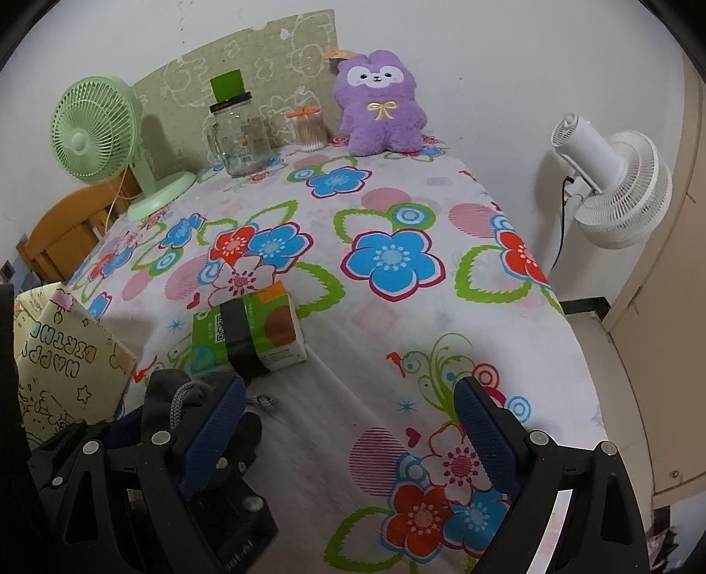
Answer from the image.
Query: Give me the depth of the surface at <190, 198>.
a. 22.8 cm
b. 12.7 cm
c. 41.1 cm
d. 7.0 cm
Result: c.
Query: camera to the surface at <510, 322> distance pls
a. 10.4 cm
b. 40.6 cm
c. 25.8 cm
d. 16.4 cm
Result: d.
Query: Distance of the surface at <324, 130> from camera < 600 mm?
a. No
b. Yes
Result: b.
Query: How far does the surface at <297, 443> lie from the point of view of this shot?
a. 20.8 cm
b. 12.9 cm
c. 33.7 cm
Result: b.
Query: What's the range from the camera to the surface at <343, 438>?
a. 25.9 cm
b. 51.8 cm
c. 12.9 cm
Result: c.
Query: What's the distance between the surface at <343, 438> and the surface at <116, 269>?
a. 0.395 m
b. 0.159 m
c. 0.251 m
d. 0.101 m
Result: a.
